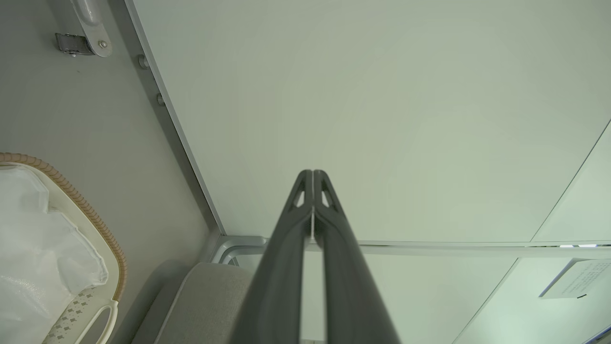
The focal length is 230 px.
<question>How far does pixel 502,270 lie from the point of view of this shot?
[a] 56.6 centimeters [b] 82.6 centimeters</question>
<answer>b</answer>
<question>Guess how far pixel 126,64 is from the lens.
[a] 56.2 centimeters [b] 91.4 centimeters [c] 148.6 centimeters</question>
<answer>a</answer>
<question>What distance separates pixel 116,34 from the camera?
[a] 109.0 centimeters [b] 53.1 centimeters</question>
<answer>b</answer>
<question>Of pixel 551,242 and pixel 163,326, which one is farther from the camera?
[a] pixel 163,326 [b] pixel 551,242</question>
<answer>b</answer>
